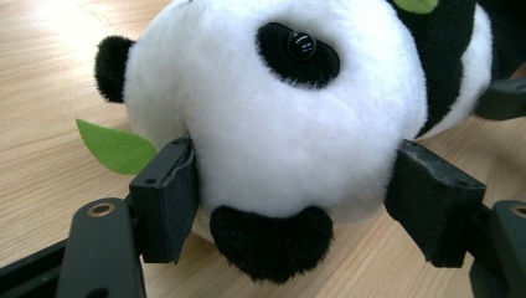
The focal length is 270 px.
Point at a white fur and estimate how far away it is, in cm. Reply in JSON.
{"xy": [297, 144], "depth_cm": 8.5}
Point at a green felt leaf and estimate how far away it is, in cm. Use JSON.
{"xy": [123, 150], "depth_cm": 13.9}
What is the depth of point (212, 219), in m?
0.08
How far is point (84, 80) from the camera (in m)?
0.17
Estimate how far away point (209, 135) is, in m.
0.08
